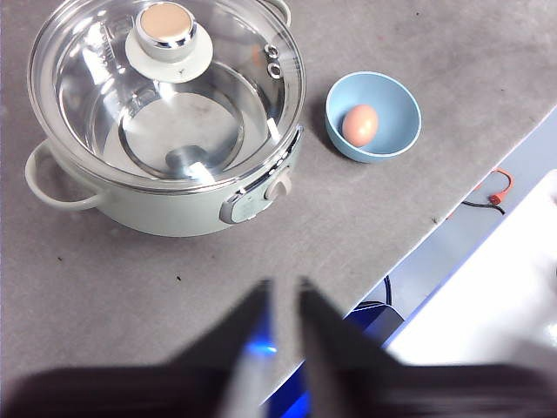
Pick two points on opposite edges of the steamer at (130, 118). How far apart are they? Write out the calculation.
Physical size: about 22.1 cm
Edges: (36, 118), (298, 118)
Apparent size = 298 - 36 = 262 px
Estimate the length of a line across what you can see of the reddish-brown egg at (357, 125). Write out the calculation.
Physical size: about 4.6 cm
Edges: (342, 125), (378, 125)
Apparent size = 378 - 342 = 36 px
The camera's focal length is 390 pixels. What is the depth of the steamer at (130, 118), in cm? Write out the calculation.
Depth = focal length * physical size / apparent size = 390 * 22.1 / 262 = 32.9 cm
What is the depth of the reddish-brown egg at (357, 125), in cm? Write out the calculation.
Depth = focal length * physical size / apparent size = 390 * 4.6 / 36 = 49.8 cm
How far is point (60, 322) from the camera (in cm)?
39.9
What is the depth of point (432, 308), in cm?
51.9
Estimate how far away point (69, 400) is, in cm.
5.2
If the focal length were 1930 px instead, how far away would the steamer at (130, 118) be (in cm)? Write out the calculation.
Depth = focal length * physical size / apparent size = 1930 * 22.1 / 262 = 162.8 cm
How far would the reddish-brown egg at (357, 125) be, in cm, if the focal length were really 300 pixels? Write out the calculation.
Depth = focal length * physical size / apparent size = 300 * 4.6 / 36 = 38.3 cm
